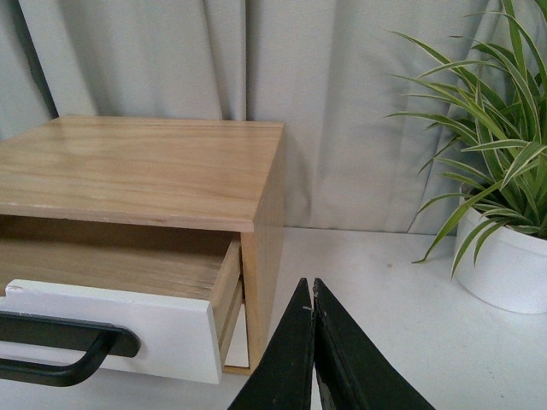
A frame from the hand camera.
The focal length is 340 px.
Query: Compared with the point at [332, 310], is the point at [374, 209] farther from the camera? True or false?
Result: true
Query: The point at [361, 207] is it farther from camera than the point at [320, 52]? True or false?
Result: true
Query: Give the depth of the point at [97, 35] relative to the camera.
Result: 47.7 centimetres
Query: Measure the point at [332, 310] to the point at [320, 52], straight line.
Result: 43.4 centimetres
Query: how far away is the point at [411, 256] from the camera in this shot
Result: 55.6 centimetres
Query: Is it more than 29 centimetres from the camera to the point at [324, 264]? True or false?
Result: true
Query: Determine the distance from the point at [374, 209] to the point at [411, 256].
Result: 9.8 centimetres
